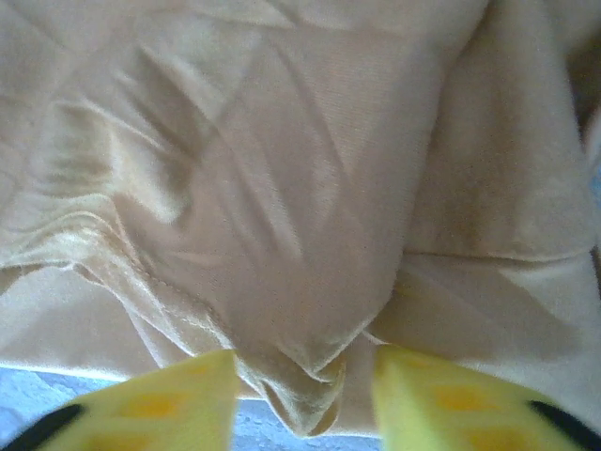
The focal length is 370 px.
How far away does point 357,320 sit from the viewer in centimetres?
9.2

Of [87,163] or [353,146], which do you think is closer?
[353,146]

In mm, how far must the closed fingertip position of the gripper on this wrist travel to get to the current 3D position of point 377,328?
23

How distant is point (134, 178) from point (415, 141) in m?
0.080

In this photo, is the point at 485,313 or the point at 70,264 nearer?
the point at 485,313

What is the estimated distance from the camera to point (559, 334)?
0.085 m

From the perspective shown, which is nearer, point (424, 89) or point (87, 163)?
point (424, 89)

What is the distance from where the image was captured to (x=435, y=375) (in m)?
0.074

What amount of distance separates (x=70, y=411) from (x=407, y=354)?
68 millimetres

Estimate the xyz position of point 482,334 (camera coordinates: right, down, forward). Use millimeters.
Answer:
(43, 26, 86)

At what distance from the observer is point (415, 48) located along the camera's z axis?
0.263 ft

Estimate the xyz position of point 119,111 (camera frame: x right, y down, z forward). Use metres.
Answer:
(-0.052, -0.032, 0.103)

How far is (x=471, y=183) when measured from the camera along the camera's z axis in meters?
0.089

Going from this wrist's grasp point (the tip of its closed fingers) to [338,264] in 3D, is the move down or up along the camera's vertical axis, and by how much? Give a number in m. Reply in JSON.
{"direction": "up", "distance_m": 0.026}

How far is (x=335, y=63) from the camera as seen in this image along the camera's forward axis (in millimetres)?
86

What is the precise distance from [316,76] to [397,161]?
0.028m

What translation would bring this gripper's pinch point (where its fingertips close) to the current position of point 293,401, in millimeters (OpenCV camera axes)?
(-3, 13, 8)

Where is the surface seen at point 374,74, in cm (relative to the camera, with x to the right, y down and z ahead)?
(1.7, -3.5, 8.3)

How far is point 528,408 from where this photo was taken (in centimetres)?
6.1

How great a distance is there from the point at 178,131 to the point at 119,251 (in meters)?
0.043

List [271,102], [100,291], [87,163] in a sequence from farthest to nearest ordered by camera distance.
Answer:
[100,291], [87,163], [271,102]

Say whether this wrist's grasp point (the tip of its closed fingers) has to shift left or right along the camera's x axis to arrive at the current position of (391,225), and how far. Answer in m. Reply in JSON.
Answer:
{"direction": "right", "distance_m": 0.021}

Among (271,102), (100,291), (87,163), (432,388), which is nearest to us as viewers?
(432,388)

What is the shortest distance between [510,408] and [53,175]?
0.136 m

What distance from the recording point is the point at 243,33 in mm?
91

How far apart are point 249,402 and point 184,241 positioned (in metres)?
0.066

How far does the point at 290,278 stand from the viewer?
0.097 meters
